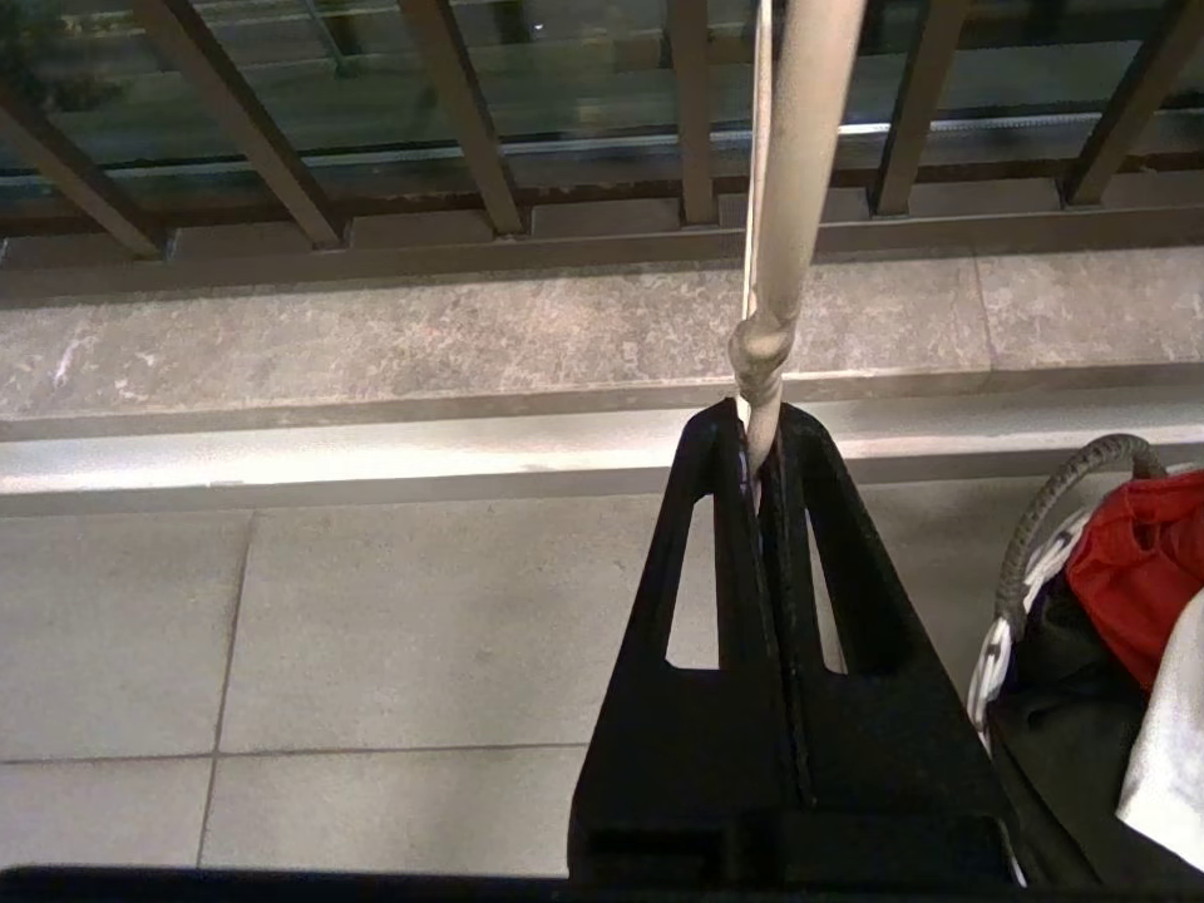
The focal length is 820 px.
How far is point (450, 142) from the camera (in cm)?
51.8
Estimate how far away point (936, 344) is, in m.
0.573
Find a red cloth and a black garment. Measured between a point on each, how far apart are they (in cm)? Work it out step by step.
Red cloth: pixel (1149, 549), depth ~ 45.2 cm
Black garment: pixel (1065, 712), depth ~ 43.2 cm
Difference across the image ~ 10.2 cm
Depth difference = 45.2 - 43.2 = 2.0 cm
Distance = sqrt(difference across the image**2 + depth difference**2) = sqrt(10.2**2 + 2.0**2) = 10.4 cm
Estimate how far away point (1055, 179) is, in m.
0.546
